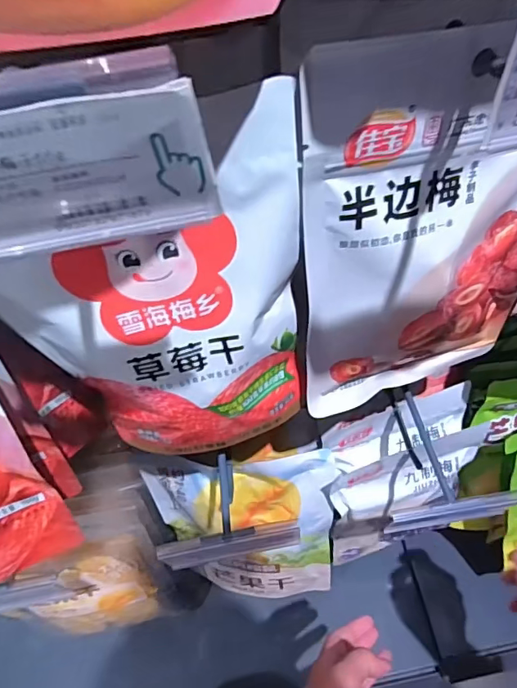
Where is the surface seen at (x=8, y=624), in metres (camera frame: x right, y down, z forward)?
(-0.320, 0.361, 0.617)

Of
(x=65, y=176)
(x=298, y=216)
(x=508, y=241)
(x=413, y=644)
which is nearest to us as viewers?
(x=65, y=176)

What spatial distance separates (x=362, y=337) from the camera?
0.314 m

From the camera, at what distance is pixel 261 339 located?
288 millimetres

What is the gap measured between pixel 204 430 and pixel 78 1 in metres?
0.241

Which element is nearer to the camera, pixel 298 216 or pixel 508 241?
pixel 298 216

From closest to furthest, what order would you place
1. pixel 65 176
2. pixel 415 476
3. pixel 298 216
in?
pixel 65 176
pixel 298 216
pixel 415 476

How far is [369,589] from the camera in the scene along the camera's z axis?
610 millimetres

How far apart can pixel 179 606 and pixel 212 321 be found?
1.596 feet

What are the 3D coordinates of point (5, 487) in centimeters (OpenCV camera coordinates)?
(-14.8, 8.6, 29.5)

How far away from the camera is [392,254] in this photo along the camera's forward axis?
0.879 ft

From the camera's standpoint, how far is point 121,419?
1.116 feet

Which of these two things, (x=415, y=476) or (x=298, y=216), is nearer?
(x=298, y=216)

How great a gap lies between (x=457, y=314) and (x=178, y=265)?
0.580ft

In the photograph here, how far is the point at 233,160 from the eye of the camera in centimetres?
22.6

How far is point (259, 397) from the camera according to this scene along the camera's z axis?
329mm

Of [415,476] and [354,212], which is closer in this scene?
[354,212]

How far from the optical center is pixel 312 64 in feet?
0.677

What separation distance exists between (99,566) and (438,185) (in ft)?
1.447

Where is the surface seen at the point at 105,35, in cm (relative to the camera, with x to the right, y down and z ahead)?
(-3.7, -7.4, 14.1)

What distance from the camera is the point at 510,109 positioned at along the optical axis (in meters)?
0.137

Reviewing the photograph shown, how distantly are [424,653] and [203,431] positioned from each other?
1.524 ft

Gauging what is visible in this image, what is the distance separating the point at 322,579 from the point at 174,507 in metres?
0.209
